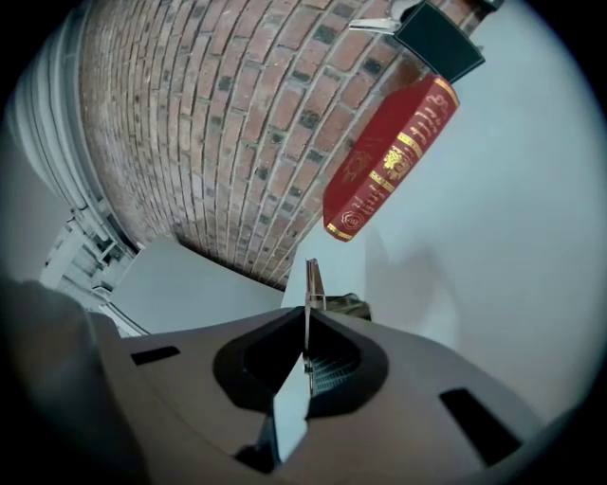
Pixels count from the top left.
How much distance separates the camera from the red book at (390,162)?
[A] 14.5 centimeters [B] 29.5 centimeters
A
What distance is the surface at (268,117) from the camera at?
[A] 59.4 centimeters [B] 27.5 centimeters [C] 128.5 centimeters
B
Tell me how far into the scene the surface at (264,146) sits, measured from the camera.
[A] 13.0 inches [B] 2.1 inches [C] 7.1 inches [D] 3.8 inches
A
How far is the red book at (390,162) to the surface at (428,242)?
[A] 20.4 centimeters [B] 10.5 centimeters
B
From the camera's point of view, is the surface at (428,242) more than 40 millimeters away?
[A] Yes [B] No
A
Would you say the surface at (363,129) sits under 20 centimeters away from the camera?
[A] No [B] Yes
A
